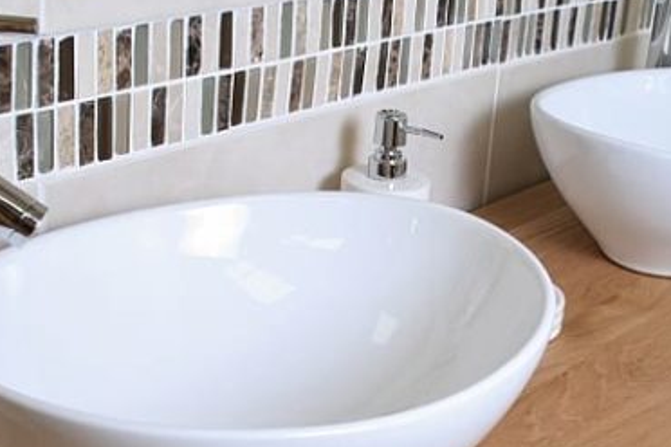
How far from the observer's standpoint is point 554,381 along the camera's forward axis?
1256 mm

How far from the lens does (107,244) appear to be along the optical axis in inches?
43.2

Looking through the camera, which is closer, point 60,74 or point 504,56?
point 60,74

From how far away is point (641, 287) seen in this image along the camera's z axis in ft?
4.88

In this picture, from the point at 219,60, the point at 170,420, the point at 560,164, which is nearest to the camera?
the point at 170,420

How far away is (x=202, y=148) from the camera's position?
49.8 inches

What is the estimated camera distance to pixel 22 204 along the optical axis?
0.88m

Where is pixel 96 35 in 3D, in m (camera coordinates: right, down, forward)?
(-0.18, -0.14, 1.14)

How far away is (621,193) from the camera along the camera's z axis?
1.43 metres

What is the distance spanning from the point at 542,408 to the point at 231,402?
0.27 meters

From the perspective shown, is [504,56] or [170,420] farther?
[504,56]

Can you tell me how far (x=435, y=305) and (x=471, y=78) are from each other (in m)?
0.49

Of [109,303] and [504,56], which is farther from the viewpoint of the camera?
[504,56]

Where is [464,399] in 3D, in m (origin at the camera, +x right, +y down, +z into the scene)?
(0.08, 0.10, 0.86)

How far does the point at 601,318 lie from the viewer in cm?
140

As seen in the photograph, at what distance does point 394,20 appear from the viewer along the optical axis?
143 cm

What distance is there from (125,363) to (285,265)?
0.54 ft

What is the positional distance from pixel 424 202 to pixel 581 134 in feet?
0.97

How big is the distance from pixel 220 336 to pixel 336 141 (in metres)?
0.34

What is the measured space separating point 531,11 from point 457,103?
15 cm

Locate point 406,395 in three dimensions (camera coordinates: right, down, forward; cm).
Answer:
(5, 13, 108)

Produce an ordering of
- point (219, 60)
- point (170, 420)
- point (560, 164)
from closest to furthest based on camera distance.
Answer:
point (170, 420) → point (219, 60) → point (560, 164)

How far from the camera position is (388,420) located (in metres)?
0.82
